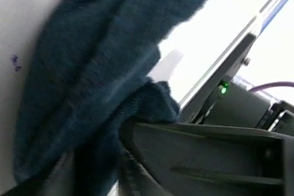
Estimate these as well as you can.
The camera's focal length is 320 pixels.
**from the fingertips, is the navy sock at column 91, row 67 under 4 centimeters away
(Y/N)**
N

